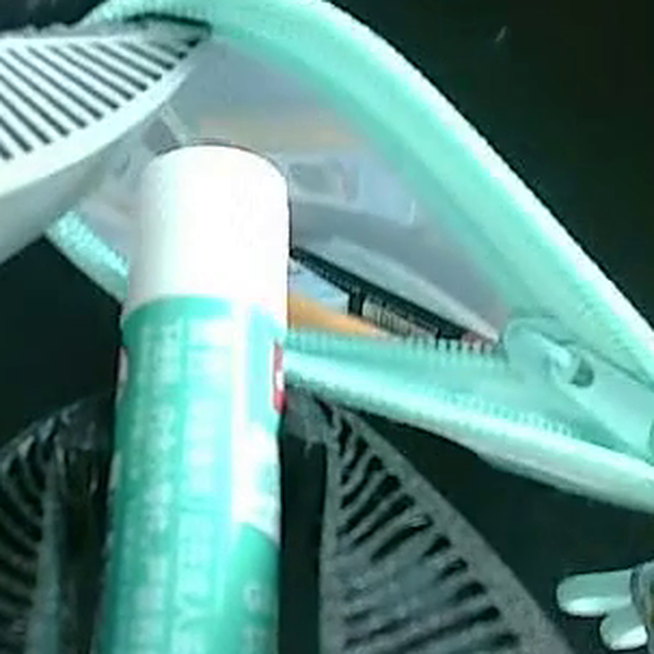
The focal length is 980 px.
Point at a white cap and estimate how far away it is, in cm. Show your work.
Pixel: (214, 203)
Opposite edges: (136, 225), (288, 236)
Apparent size = sqrt((288 - 136)**2 + (236 - 225)**2) = 152 px
Real size ~ 2.1 cm
Depth = focal length * real size / apparent size = 980 * 2.1 / 152 = 13.5 cm
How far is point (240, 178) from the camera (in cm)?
13.5
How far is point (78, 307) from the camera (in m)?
0.36
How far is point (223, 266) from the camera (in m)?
0.13
